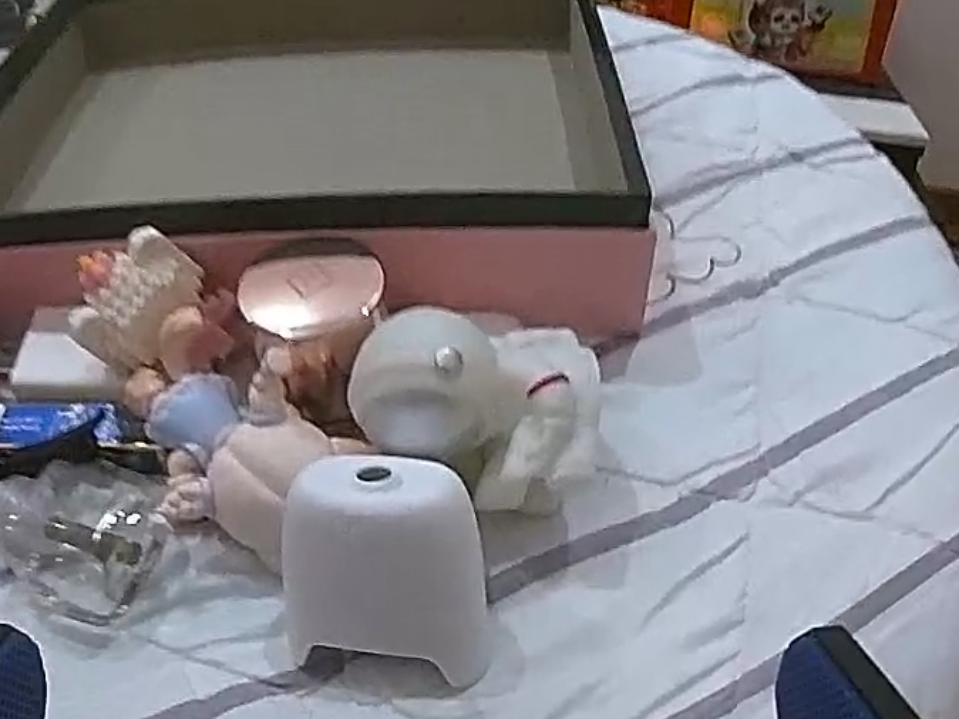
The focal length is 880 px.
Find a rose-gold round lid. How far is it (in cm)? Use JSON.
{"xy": [315, 288], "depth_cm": 26.1}
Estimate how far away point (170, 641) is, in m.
0.23
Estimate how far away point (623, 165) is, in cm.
29.4
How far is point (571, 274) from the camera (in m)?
0.28
